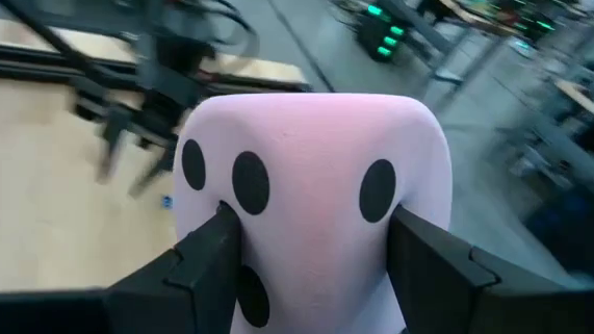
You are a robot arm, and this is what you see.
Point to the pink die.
(310, 202)

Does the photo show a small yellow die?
no

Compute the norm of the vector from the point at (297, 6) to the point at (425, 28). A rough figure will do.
I'd say 4 ft.

